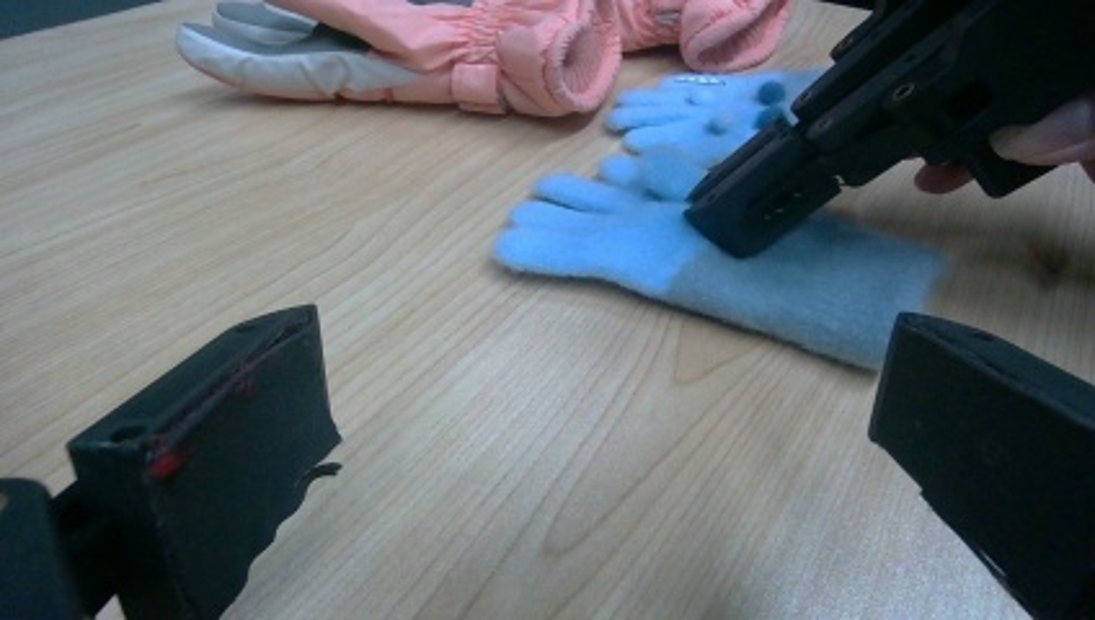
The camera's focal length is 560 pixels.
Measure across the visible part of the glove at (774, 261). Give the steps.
True size ≈ 13.2 cm
Edges: (537, 194), (919, 302)
Size in the image = √((919 - 537)² + (302 - 194)²) = 397 px
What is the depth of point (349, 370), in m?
0.16
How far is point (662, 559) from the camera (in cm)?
12.1
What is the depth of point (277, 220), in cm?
21.1
